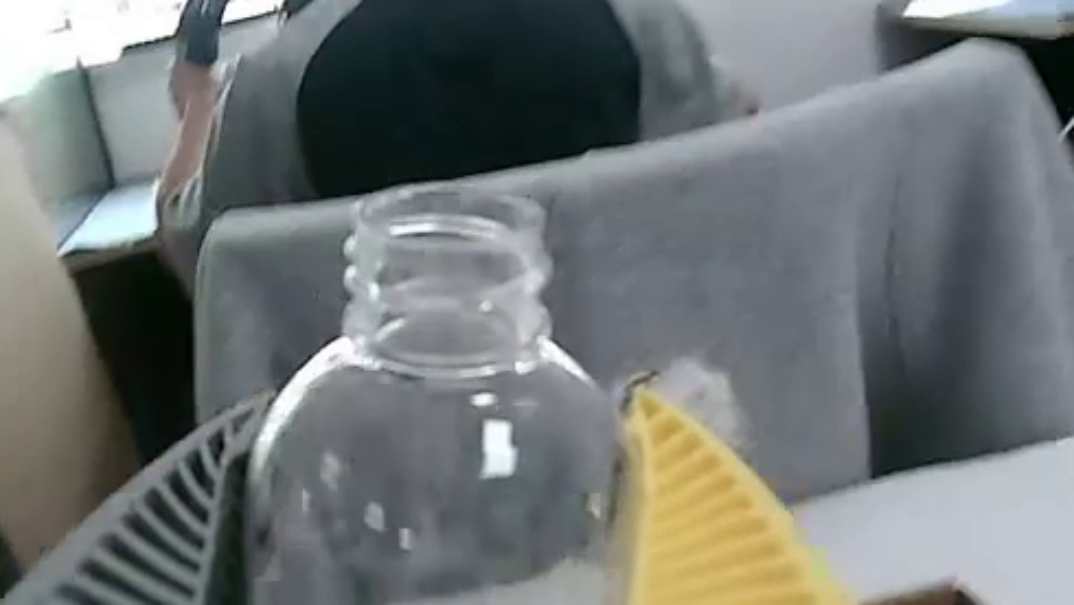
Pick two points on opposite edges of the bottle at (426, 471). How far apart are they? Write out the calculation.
True size ≈ 3.8 cm
Endpoints: (251, 469), (616, 475)
Size in the image = √((616 - 251)² + (475 - 469)²) = 365 px
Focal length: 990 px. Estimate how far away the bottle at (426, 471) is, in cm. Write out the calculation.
Distance = focal length × true size / size in the image = 990 × 3.8 / 365 = 10.3 cm
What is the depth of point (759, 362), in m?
0.519
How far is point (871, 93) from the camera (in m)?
0.519
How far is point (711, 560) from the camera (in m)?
0.090
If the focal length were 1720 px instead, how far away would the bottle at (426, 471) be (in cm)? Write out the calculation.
Distance = focal length × true size / size in the image = 1720 × 3.8 / 365 = 17.9 cm
